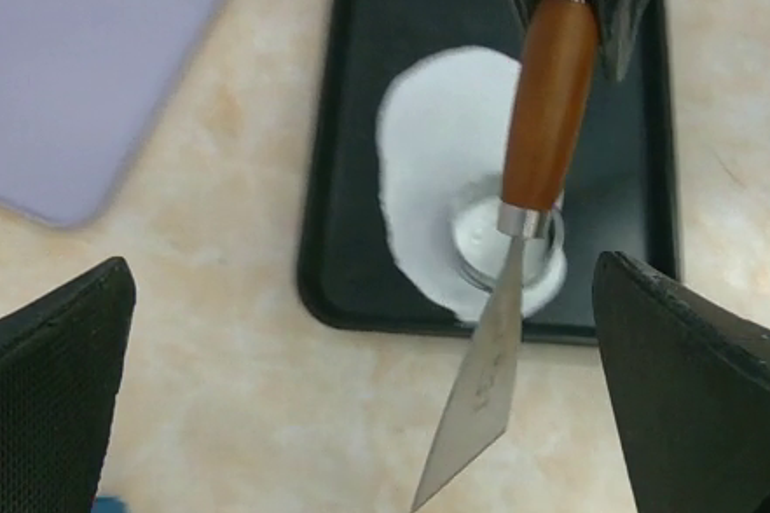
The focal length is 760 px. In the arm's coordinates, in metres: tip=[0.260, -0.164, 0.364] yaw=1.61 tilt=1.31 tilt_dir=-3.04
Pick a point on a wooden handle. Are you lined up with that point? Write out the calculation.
Wooden handle: at (559, 53)
Going straight down, the gripper lands at: (456, 394)
Error right in the image ≈ 0.048 m
Error up in the image ≈ 0.105 m
Image right, in the arm's axes = (cos(yaw), sin(yaw)) = (cos(1.61), sin(1.61)) = (-0.039, 0.999)
Image up, in the arm's axes = (-sin(yaw), cos(yaw)) = (-0.999, -0.039)
Move = error right · image right + error up · image up = 0.048 · (-0.039, 0.999) + 0.105 · (-0.999, -0.039) = (-0.107, 0.044) m
New position = tip + move = (0.260, -0.164) + (-0.107, 0.044) = (0.153, -0.120) m
Distance to move = √((-0.107)² + 0.044²) = 0.116 m
Lined up (within 0.02 m)? 0.116 ≥ 0.02, so no
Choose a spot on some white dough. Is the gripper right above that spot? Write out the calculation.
White dough: at (446, 103)
Going straight down, the gripper lands at: (456, 394)
Error right in the image ≈ -0.015 m
Error up in the image ≈ 0.225 m
Image right, in the arm's axes = (cos(yaw), sin(yaw)) = (cos(1.61), sin(1.61)) = (-0.039, 0.999)
Image up, in the arm's axes = (-sin(yaw), cos(yaw)) = (-0.999, -0.039)
Move = error right · image right + error up · image up = -0.015 · (-0.039, 0.999) + 0.225 · (-0.999, -0.039) = (-0.224, -0.024) m
New position = tip + move = (0.260, -0.164) + (-0.224, -0.024) = (0.036, -0.188) m
Distance to move = √((-0.224)² + (-0.024)²) = 0.225 m
Lined up (within 0.02 m)? 0.225 ≥ 0.02, so no
